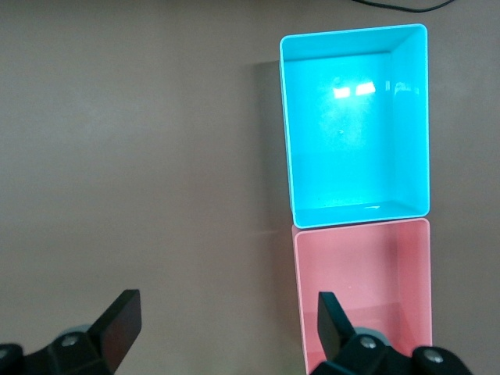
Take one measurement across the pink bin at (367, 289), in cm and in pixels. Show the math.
Physical size ≈ 25.1 cm
Opposite edges: (299, 300), (431, 291)
Apparent size = √((431 - 299)² + (300 - 291)²) = 132 px
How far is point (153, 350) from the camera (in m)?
0.66
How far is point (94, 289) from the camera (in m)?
0.64
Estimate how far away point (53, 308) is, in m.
0.64
